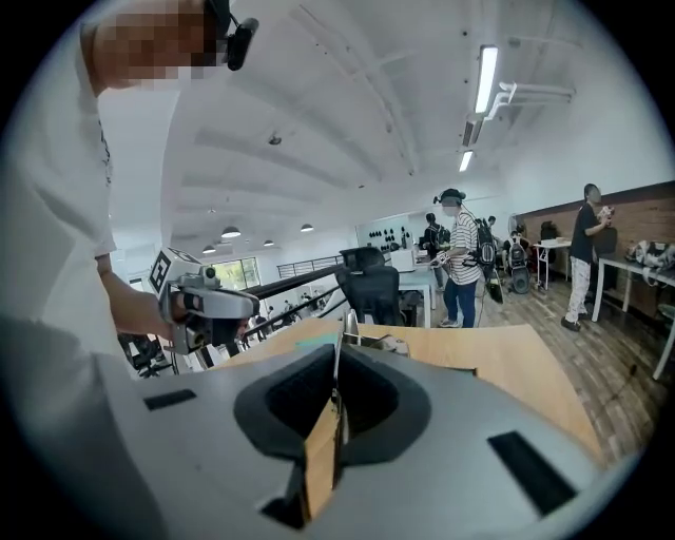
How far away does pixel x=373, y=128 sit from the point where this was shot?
264 centimeters
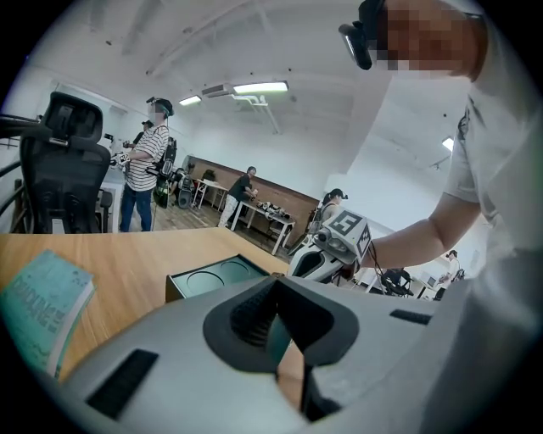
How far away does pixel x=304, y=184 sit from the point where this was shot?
303 centimeters
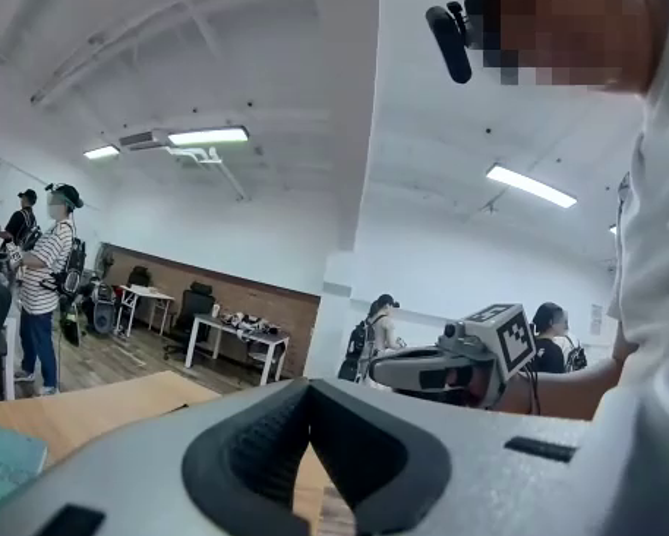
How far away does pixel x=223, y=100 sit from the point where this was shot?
217 centimeters
